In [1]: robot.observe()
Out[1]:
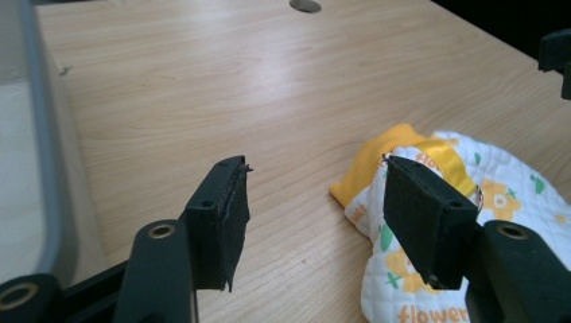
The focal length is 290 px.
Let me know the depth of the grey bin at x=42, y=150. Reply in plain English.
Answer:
The grey bin at x=42, y=150 has a depth from the camera of 0.118 metres.
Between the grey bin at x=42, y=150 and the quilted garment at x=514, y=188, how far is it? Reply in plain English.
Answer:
As the crow flies, the quilted garment at x=514, y=188 to the grey bin at x=42, y=150 is 0.272 metres.
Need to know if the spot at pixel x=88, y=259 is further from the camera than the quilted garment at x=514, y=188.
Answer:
No
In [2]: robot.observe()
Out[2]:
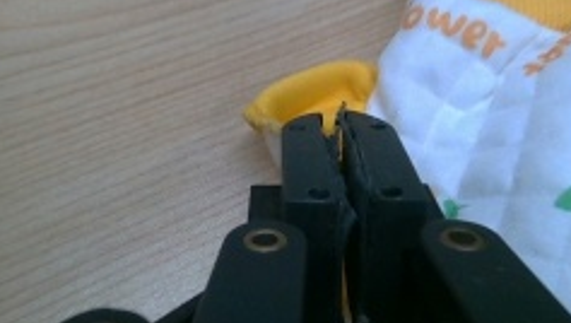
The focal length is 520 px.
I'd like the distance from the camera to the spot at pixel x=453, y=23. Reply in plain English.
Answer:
From the lens, the spot at pixel x=453, y=23 is about 0.110 metres away.
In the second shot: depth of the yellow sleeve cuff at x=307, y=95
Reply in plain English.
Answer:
The range from the camera to the yellow sleeve cuff at x=307, y=95 is 0.099 metres.
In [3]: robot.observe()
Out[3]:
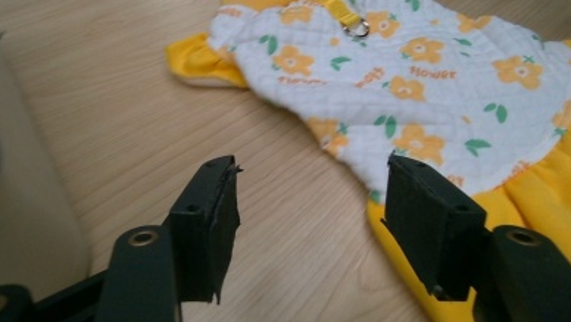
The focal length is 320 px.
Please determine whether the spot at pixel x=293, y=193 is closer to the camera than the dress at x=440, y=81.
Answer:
Yes
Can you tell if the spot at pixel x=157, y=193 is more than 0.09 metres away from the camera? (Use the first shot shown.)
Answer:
Yes
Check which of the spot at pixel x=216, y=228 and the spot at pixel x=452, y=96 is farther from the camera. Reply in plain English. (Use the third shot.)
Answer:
Seen from the camera, of the spot at pixel x=216, y=228 and the spot at pixel x=452, y=96 the further one is the spot at pixel x=452, y=96.
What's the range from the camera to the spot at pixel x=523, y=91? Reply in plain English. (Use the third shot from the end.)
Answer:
The spot at pixel x=523, y=91 sits 0.368 metres from the camera.
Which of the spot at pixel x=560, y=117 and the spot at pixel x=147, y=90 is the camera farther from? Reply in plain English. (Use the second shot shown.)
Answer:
Of the spot at pixel x=560, y=117 and the spot at pixel x=147, y=90, the one sitting further away is the spot at pixel x=147, y=90.
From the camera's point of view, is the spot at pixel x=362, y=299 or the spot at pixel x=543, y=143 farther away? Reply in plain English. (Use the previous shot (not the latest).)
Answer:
From the camera's viewpoint, the farther of the spot at pixel x=543, y=143 and the spot at pixel x=362, y=299 is the spot at pixel x=543, y=143.
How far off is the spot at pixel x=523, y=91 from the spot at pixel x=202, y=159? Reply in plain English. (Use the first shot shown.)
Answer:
Measured point to point, the spot at pixel x=202, y=159 and the spot at pixel x=523, y=91 are 0.401 metres apart.
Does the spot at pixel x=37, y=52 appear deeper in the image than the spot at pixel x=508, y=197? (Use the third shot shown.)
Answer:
Yes
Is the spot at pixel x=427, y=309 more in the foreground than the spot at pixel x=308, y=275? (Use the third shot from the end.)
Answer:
Yes
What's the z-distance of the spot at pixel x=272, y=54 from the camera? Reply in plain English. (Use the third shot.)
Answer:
The z-distance from the camera to the spot at pixel x=272, y=54 is 0.220 metres.
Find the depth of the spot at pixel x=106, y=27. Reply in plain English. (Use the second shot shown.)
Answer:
The estimated depth of the spot at pixel x=106, y=27 from the camera is 0.135 metres.
